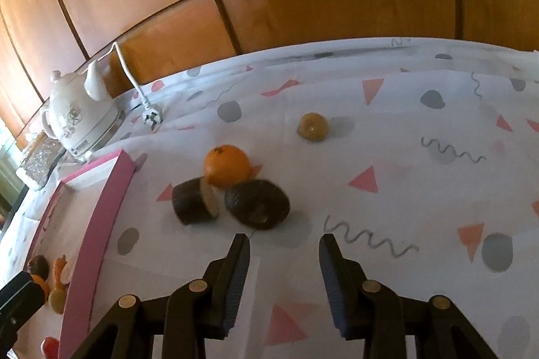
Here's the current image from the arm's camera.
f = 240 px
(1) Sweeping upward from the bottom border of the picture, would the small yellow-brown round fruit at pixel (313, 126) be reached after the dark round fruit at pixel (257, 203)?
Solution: yes
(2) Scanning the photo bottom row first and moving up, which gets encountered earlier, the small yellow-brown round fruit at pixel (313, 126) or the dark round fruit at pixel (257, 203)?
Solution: the dark round fruit
